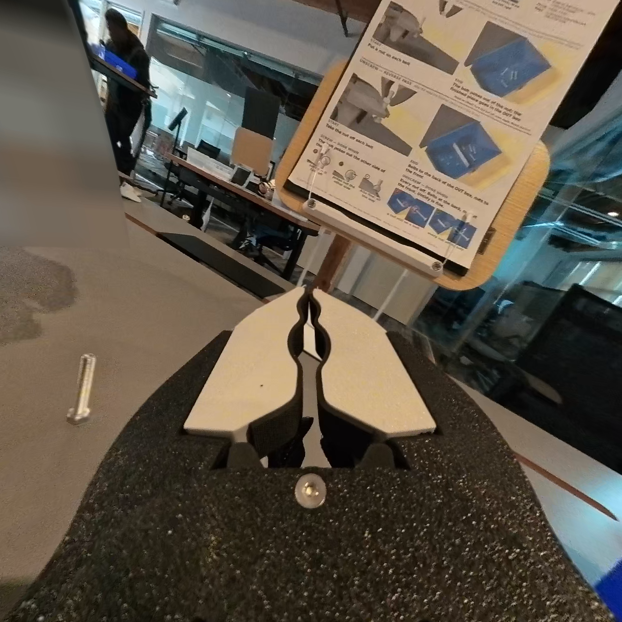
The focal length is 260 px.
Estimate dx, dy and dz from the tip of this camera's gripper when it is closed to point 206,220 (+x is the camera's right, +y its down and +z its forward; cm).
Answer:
(-102.5, -88.2, 241.8)

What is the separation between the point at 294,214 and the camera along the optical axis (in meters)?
1.881

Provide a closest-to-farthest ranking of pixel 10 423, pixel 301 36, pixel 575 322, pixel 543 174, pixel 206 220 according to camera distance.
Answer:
1. pixel 10 423
2. pixel 543 174
3. pixel 575 322
4. pixel 206 220
5. pixel 301 36

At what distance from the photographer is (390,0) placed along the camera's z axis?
367 mm

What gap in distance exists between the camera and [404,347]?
8.8cm

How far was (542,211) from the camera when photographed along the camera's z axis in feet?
11.084

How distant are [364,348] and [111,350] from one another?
210mm

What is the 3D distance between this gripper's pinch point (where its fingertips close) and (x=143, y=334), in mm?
179

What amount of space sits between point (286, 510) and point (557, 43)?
59.6 centimetres

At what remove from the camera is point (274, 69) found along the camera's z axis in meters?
3.815

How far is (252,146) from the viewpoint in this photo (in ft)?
5.926

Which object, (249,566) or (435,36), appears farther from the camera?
(435,36)

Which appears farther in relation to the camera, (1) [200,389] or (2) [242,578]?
(1) [200,389]

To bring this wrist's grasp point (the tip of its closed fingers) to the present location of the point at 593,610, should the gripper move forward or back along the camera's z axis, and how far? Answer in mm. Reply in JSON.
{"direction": "back", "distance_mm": 104}

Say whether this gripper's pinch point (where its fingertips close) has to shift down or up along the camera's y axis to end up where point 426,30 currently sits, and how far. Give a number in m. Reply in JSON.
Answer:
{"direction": "up", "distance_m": 0.382}

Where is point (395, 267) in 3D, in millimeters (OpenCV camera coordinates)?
(1173, -612, 3641)

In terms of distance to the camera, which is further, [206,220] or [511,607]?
[206,220]

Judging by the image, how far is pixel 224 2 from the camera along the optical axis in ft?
12.285

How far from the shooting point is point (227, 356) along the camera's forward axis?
0.084 m

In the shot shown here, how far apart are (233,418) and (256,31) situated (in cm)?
542.5

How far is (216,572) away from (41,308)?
0.877 ft

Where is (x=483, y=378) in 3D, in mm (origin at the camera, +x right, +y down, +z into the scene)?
(1763, 689, 2663)

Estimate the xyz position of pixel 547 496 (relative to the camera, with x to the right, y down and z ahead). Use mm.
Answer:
(263, 207, 290)

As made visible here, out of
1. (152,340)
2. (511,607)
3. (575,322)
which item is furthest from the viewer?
(575,322)

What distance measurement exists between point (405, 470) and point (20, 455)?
17.7 cm

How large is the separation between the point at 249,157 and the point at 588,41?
1848mm

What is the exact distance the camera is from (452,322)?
3699 millimetres
